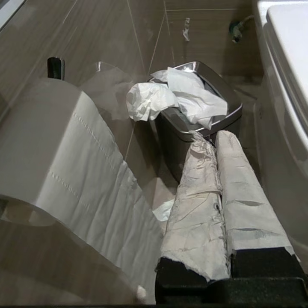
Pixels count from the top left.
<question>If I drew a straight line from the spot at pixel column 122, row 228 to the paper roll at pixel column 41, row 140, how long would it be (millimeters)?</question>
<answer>157 millimeters</answer>
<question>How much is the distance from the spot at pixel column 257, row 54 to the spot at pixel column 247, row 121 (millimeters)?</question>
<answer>259 millimeters</answer>
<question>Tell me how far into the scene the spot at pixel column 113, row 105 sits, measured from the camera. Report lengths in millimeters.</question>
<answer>540 millimeters</answer>
